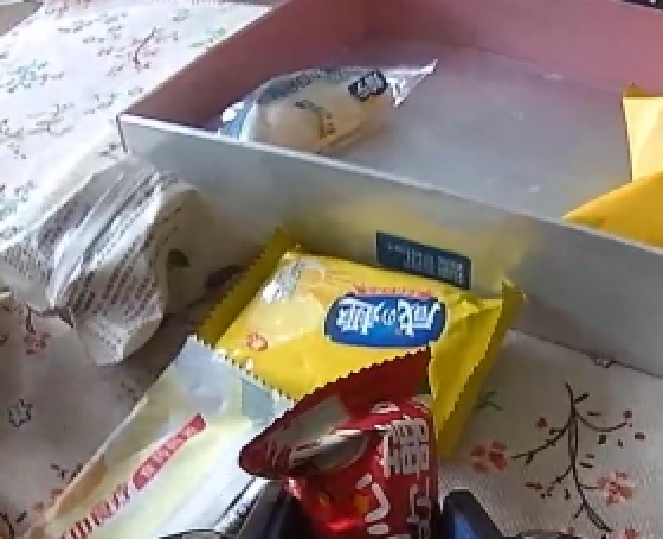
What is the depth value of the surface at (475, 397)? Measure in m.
0.186 m or so.
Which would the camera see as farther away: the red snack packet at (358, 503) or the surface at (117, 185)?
Farther: the surface at (117, 185)
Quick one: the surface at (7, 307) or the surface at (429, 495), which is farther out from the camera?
I think the surface at (7, 307).
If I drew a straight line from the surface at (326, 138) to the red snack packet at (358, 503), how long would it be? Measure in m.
Roughly 0.198 m.
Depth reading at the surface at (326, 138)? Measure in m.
I'd say 0.292 m.
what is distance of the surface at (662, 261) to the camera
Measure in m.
0.175 m, roughly.
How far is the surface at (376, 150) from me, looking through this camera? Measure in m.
Estimated at 0.303 m.
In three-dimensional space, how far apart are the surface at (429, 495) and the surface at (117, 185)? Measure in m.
I get 0.150 m.
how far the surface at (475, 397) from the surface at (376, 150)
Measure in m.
About 0.146 m apart.
